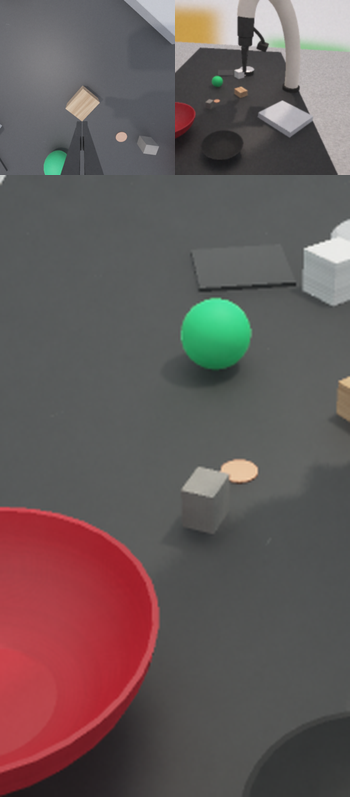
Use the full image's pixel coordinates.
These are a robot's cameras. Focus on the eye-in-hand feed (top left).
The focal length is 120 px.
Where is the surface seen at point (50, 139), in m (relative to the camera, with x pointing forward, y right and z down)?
(0.258, -0.083, 0.115)

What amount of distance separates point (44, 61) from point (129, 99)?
0.613 ft

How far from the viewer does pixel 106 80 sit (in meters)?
0.232

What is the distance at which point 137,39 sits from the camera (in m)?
0.216

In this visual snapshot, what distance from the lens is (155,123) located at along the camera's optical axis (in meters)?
0.262

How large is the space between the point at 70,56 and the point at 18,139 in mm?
217

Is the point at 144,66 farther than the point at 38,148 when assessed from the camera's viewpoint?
No

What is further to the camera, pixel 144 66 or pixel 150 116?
pixel 150 116

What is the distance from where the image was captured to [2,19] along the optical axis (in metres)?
0.195

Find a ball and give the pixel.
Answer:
(54, 163)

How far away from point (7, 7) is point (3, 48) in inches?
2.71

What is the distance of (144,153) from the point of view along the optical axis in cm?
24.4

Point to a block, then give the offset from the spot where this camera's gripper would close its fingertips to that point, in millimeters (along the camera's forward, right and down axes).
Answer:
(82, 103), offset (90, -3, -12)

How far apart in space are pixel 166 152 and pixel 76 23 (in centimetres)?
34.2

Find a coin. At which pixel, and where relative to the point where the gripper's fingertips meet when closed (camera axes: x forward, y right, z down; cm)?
[121, 136], offset (14.0, 8.0, 6.8)

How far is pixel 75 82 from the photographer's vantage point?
9.04 inches

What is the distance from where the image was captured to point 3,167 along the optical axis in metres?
0.265

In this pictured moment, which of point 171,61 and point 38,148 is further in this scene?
point 38,148

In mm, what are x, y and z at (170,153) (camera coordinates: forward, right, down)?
(283, 195, 155)

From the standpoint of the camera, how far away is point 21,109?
0.778 ft
